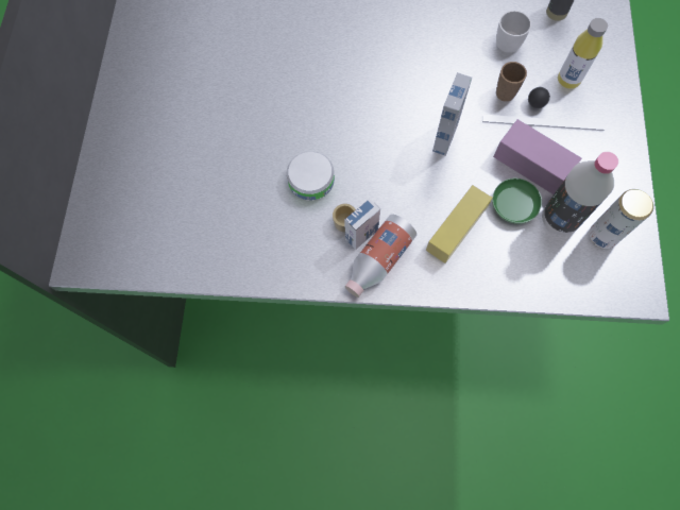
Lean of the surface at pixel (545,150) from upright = 90°
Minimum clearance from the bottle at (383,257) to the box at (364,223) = 0.6 centimeters
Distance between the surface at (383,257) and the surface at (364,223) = 6.4 centimeters
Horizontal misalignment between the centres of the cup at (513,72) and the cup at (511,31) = 12.0 centimeters
